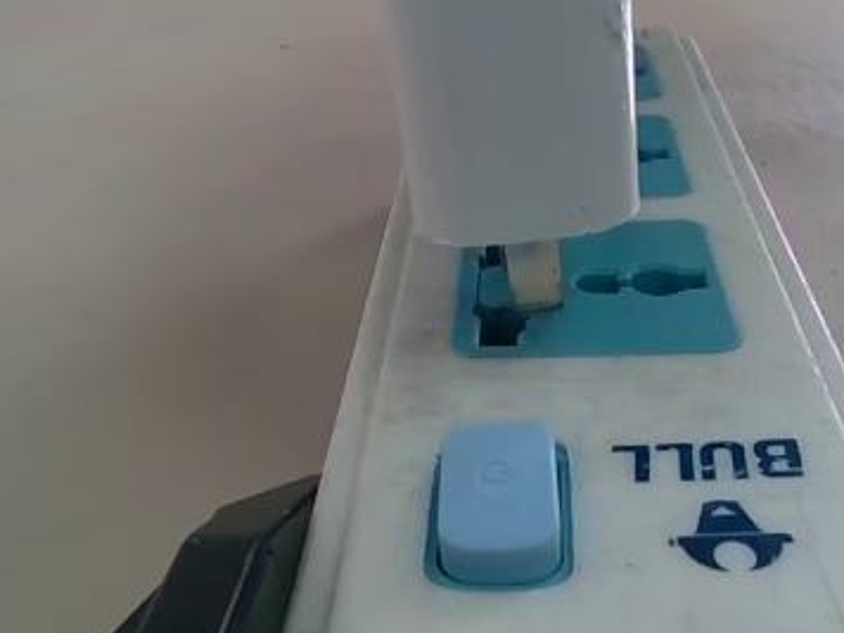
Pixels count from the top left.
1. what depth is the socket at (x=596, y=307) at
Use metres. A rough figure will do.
0.12 m
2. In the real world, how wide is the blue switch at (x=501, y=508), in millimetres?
12 mm
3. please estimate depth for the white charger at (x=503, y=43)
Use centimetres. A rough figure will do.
8 cm
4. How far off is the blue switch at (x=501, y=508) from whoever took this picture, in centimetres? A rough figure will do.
8 cm
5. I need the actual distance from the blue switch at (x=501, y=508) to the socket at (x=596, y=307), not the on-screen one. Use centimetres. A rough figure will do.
4 cm
